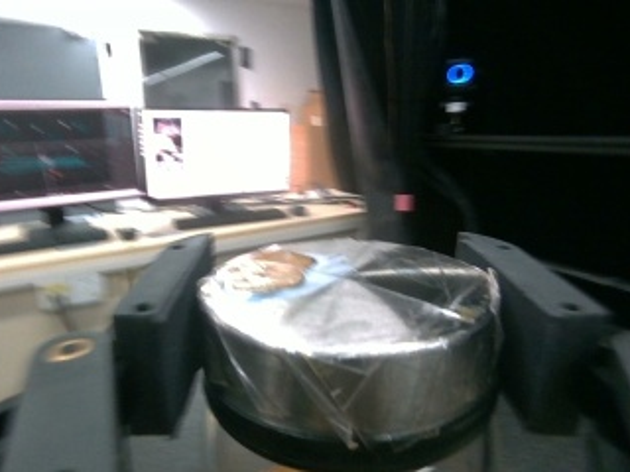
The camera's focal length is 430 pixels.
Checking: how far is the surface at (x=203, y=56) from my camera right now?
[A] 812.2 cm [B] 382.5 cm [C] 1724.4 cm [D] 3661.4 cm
[B]

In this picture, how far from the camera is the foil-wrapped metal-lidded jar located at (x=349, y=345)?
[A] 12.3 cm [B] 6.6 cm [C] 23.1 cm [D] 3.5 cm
[B]

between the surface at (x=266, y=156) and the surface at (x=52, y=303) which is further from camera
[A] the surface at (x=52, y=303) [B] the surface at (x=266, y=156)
[B]

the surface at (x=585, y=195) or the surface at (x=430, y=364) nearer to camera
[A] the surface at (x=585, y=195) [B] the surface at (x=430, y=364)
[B]

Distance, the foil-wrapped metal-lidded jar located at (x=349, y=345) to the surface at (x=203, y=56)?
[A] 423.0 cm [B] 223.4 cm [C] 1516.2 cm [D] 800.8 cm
[A]

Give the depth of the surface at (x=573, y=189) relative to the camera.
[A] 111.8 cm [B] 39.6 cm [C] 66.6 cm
[A]

